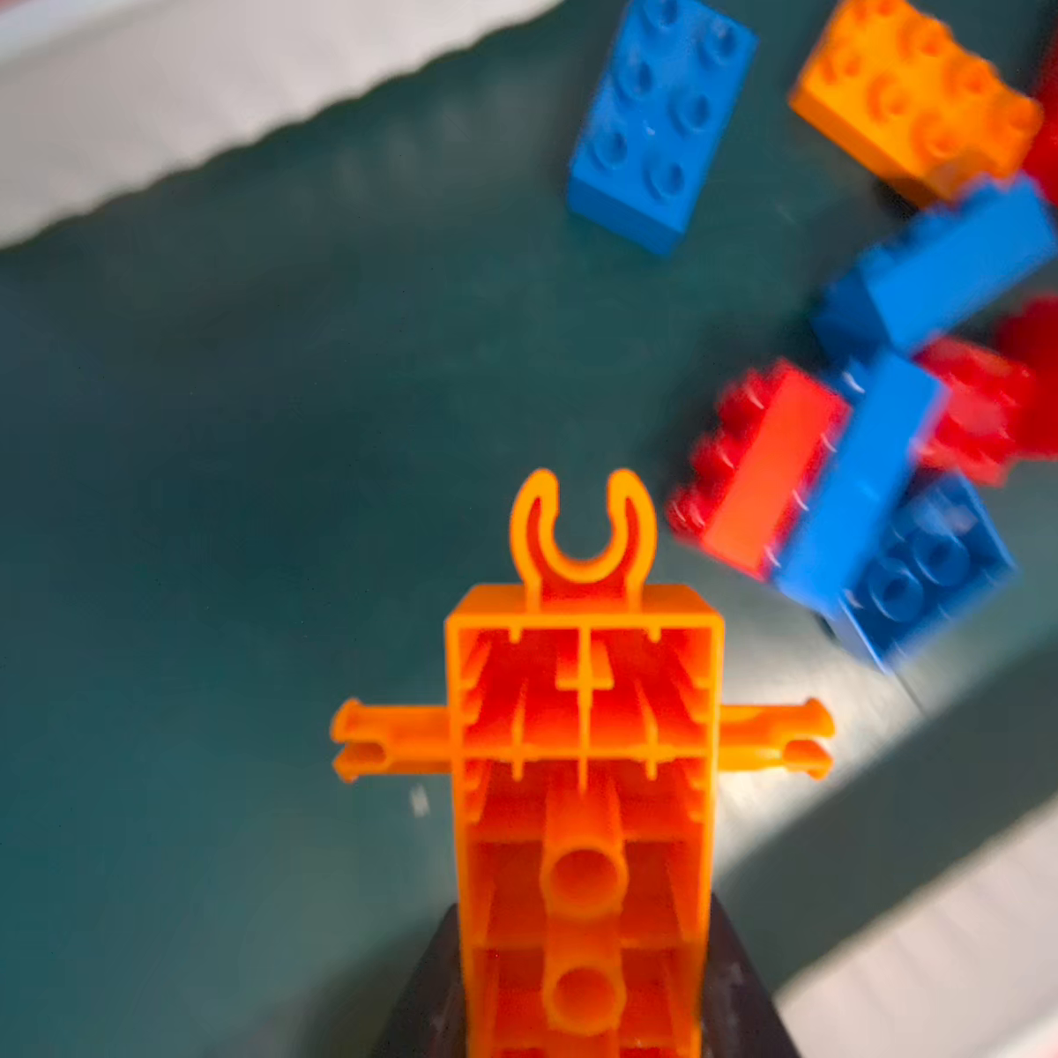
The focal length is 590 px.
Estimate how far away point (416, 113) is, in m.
0.164
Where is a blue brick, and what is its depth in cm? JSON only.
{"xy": [681, 53], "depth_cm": 15.3}
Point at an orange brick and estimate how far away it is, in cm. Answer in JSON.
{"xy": [898, 93], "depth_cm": 16.1}
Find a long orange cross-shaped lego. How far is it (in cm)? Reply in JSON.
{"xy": [581, 736], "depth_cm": 7.4}
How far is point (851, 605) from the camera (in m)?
0.177
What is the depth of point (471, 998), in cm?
7.9
